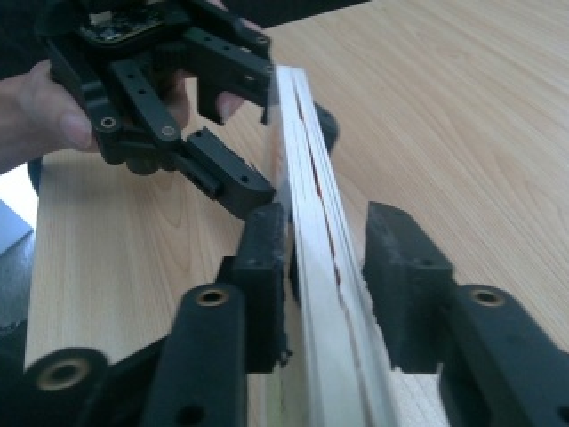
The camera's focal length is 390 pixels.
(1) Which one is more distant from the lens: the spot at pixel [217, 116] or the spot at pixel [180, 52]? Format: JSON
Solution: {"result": "spot at pixel [217, 116]"}
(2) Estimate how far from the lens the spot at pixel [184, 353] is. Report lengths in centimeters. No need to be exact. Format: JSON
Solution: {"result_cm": 5}
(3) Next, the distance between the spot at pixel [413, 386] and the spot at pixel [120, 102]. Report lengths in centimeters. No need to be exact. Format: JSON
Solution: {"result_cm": 18}
